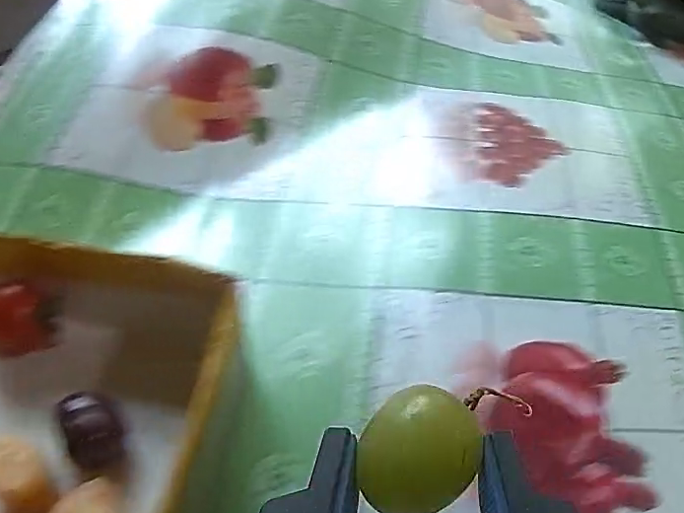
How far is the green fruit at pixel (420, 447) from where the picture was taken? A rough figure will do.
approximately 11 centimeters
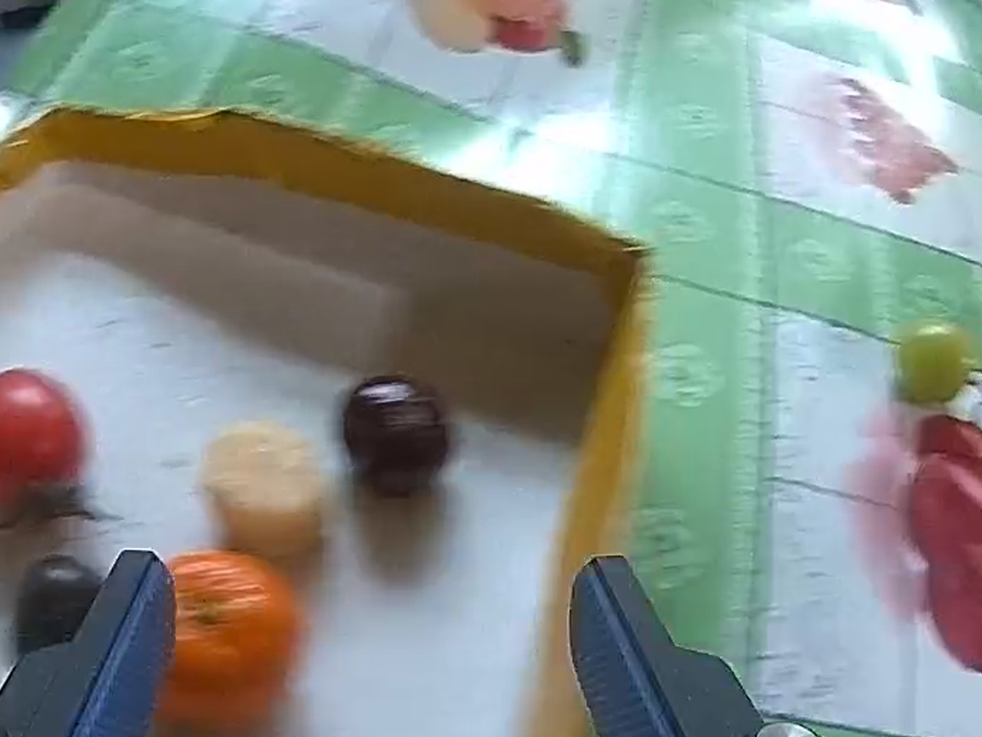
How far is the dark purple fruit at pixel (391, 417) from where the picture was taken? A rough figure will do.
approximately 20 centimeters
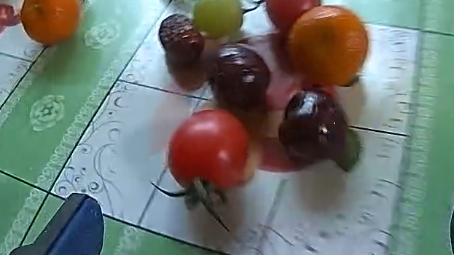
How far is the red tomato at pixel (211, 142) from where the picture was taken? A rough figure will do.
approximately 16 centimeters
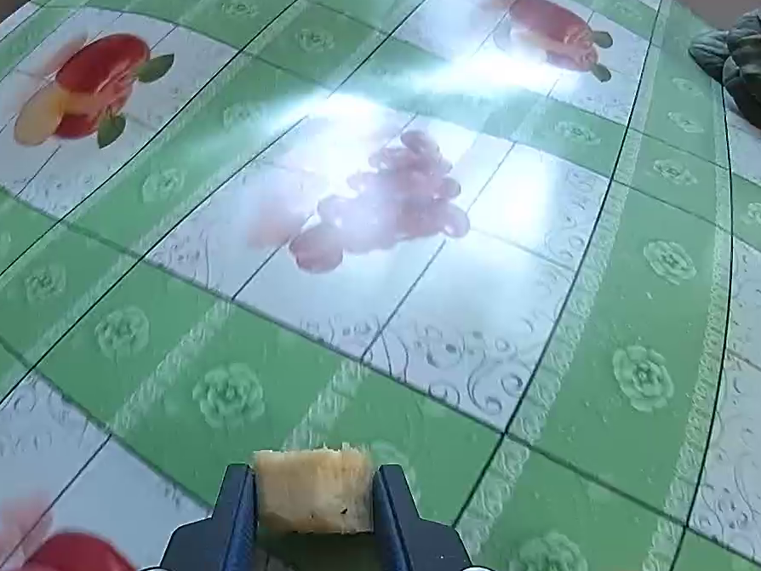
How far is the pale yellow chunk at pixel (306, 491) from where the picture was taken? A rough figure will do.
approximately 11 centimeters
